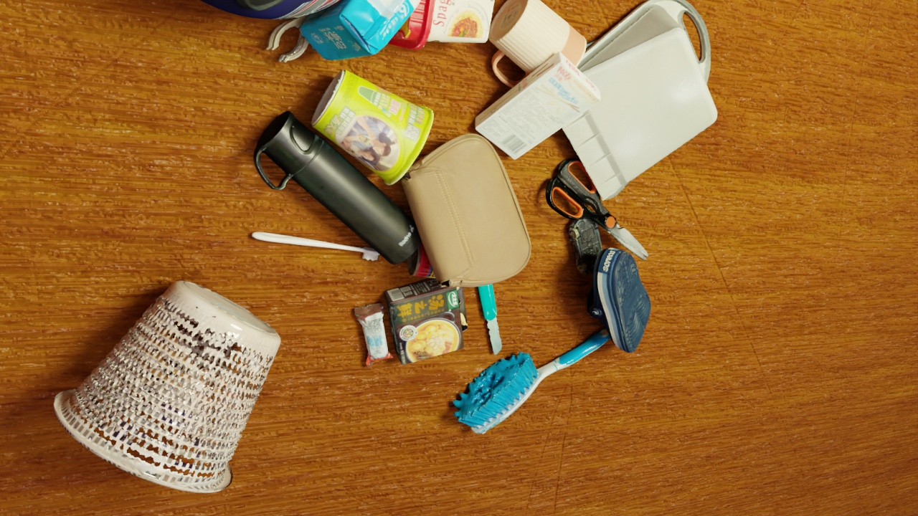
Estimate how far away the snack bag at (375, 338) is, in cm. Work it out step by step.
Edges: (367, 305), (379, 359)
Actual size across the line of sight ≈ 8.4 cm
Apparent size = √((379 - 367)² + (359 - 305)²) = 55 px
Focal length ≈ 660 px
Depth = focal length · actual size / apparent size = 660 · 8.4 / 55 = 100.8 cm
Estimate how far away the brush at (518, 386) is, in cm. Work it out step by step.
Edges: (472, 430), (605, 330)
Actual size across the line of sight ≈ 28.5 cm
Apparent size = √((605 - 472)² + (430 - 330)²) = 166 px
Depth = focal length · actual size / apparent size = 660 · 28.5 / 166 = 113.3 cm
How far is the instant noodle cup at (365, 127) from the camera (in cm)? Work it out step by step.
Edges: (321, 98), (420, 152)
Actual size across the line of sight ≈ 14.1 cm
Apparent size = √((420 - 321)² + (152 - 98)²) = 113 px
Depth = focal length · actual size / apparent size = 660 · 14.1 / 113 = 82.4 cm
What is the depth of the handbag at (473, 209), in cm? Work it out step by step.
Edges: (441, 145), (493, 284)
Actual size across the line of sight ≈ 20.4 cm
Apparent size = √((493 - 441)² + (284 - 145)²) = 148 px
Depth = focal length · actual size / apparent size = 660 · 20.4 / 148 = 91.0 cm
